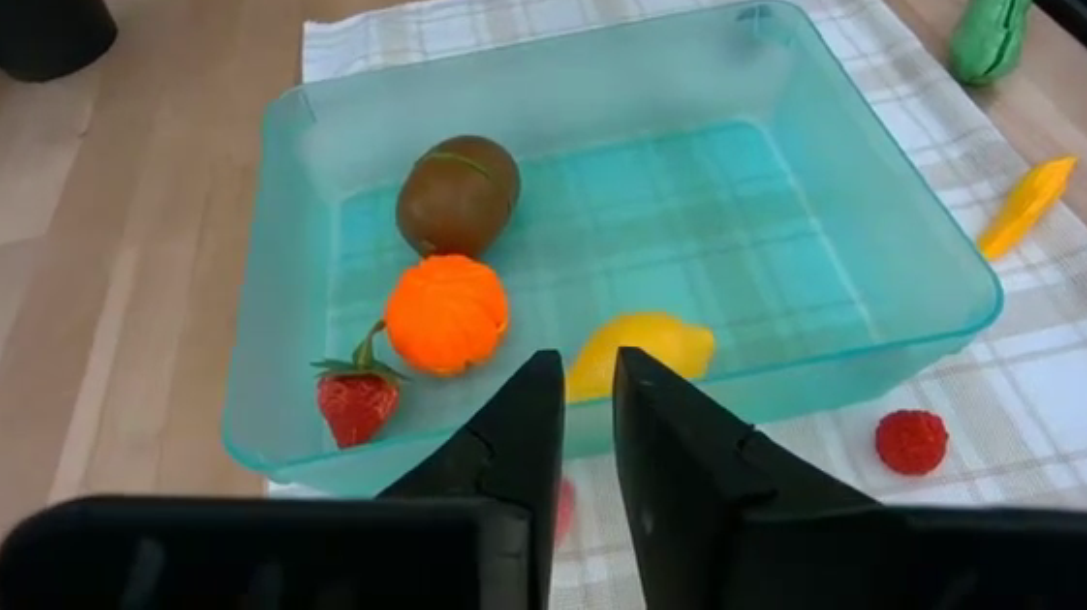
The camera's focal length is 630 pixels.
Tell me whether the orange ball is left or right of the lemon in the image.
Left
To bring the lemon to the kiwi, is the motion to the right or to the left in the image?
Left
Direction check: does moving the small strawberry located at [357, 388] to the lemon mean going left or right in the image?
Right
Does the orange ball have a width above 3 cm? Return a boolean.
True
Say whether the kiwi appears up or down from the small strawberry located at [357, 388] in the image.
Up
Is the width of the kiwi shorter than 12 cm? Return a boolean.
True
